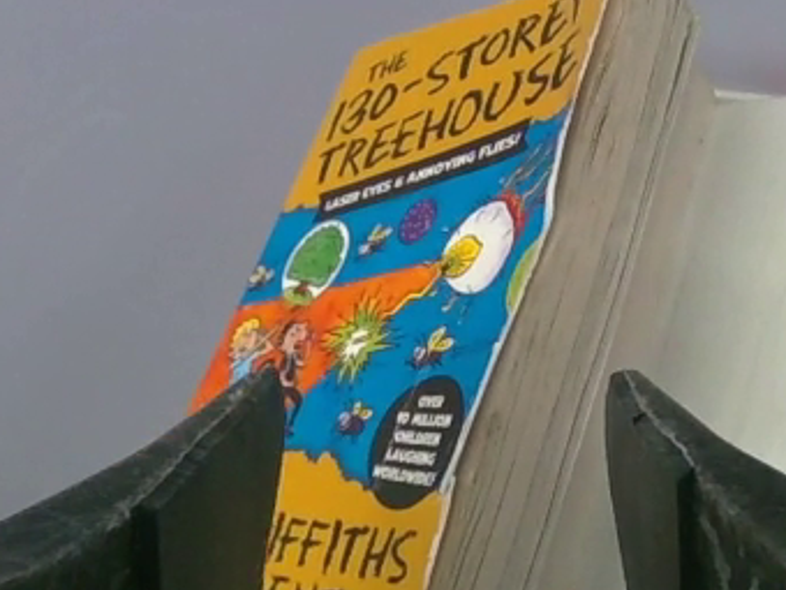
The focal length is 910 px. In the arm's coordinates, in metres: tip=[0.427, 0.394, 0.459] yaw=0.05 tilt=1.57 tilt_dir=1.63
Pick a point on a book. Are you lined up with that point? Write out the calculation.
Book: pixel (456, 278)
Where the gripper would land if lowered vertically: (680, 572)
Error right in the image ≈ -0.025 m
Error up in the image ≈ 0.061 m
Image right, in the arm's axes = (cos(yaw), sin(yaw)) = (cos(0.05), sin(0.05)) = (0.999, 0.050)
Image up, in the arm's axes = (-sin(yaw), cos(yaw)) = (-0.050, 0.999)
Move = error right · image right + error up · image up = -0.025 · (0.999, 0.050) + 0.061 · (-0.050, 0.999) = (-0.028, 0.060) m
Target = tip + move = (0.427, 0.394) + (-0.028, 0.060) = (0.399, 0.454) m
Length of the move = √((-0.028)² + 0.060²) = 0.066 m
Lined up (within 0.02 m)? 0.066 ≥ 0.02, so no
